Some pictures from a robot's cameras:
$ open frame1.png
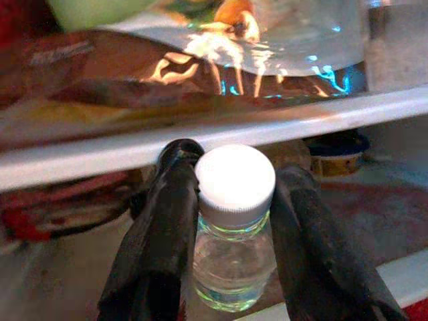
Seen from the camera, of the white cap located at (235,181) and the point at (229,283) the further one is the point at (229,283).
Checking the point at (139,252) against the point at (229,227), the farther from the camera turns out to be the point at (229,227).
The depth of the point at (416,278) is 22.5 centimeters.
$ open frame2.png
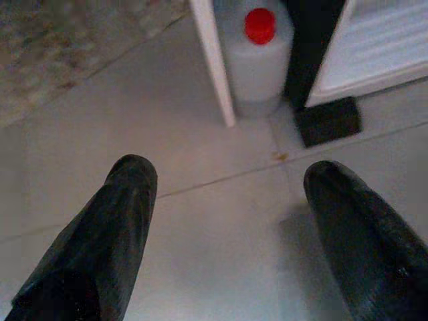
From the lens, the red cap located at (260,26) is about 33.0 centimeters away.
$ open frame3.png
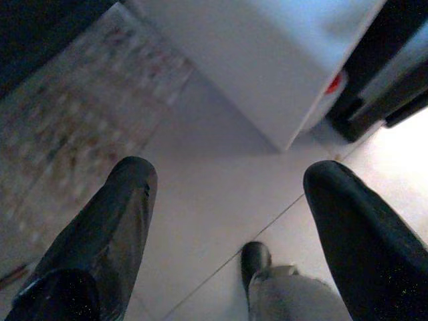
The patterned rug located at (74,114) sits 75.7 centimeters from the camera.
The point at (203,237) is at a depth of 63.4 centimeters.
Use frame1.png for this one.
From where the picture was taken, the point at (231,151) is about 9.3 centimeters away.
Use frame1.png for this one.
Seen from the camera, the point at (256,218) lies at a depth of 8.5 centimeters.
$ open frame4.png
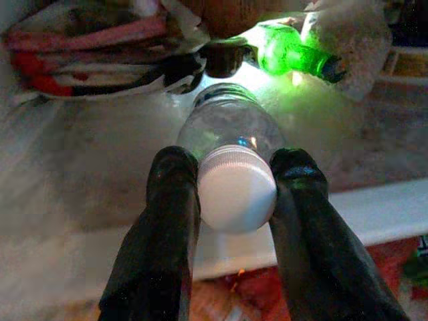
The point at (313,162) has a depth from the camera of 8.7 centimeters.
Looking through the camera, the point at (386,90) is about 32.8 centimeters away.
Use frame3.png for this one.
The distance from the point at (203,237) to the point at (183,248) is 5.4 centimeters.
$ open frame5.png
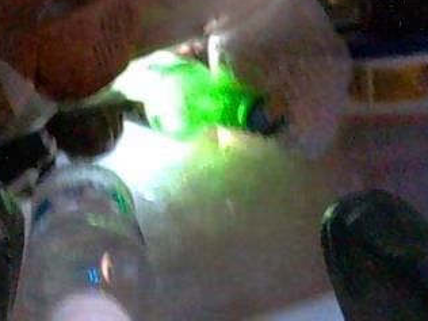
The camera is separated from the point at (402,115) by 44.4 centimeters.
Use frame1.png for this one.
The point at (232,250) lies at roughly 11.5 centimeters from the camera.
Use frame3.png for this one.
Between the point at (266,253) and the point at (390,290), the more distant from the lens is the point at (266,253).
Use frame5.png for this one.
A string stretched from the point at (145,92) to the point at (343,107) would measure 15.4 centimeters.
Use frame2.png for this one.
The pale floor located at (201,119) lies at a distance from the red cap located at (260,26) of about 27.6 centimeters.
